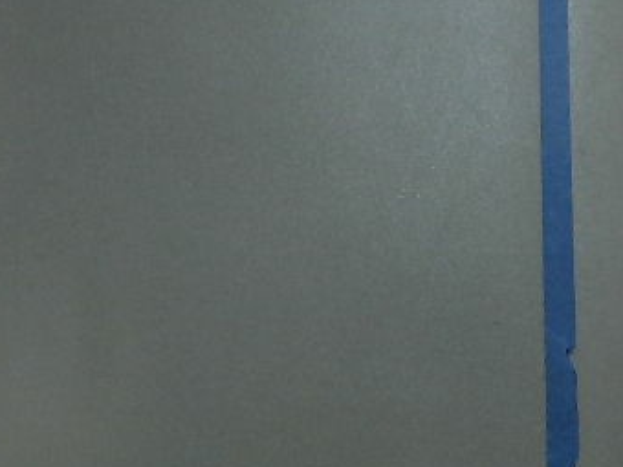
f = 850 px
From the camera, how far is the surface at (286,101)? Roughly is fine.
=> 12 inches
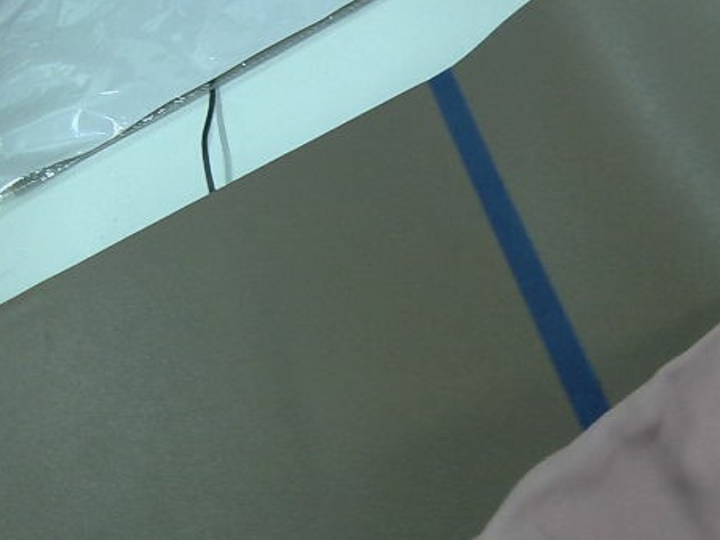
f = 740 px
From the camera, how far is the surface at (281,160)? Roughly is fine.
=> 12 inches
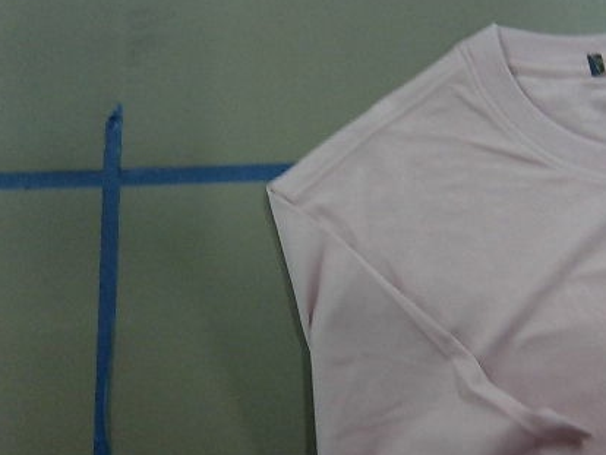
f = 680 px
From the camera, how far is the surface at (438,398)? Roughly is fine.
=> 13 inches
